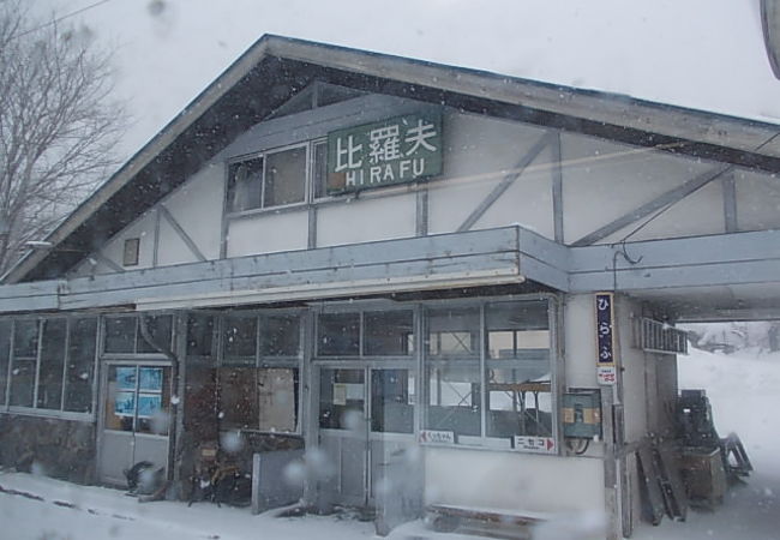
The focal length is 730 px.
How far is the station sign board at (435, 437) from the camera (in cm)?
818.0
